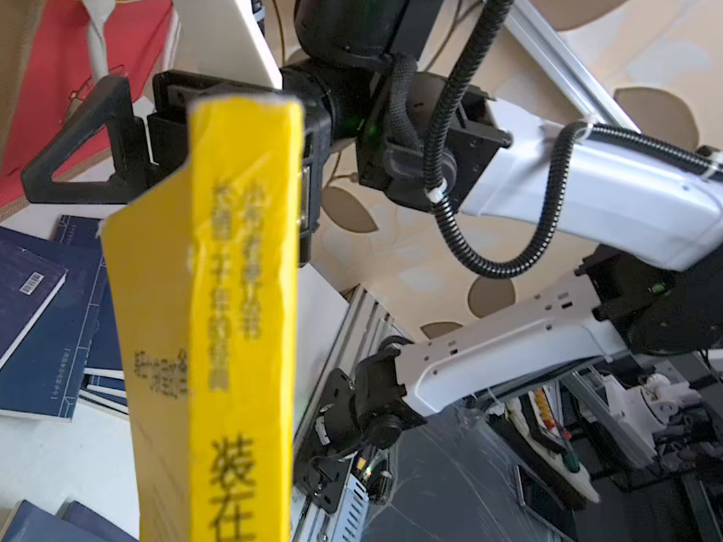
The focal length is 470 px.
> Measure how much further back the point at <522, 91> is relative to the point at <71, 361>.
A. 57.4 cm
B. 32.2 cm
B.
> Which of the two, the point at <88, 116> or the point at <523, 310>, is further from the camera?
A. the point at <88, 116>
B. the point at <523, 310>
B.
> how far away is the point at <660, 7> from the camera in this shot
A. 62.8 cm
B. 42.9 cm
A.
